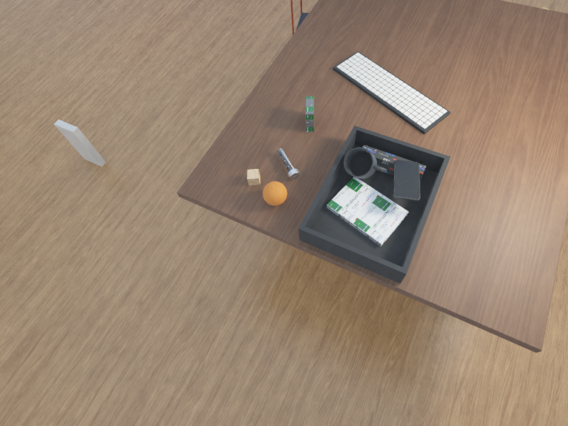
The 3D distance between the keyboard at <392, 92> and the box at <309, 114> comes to 1.1 feet.
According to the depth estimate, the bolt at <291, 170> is 3.8 feet from the camera.
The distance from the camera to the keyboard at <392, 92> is 4.3 feet.
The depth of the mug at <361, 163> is 3.8 feet.
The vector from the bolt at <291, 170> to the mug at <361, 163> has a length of 0.7 feet.
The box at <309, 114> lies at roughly 3.9 feet from the camera.
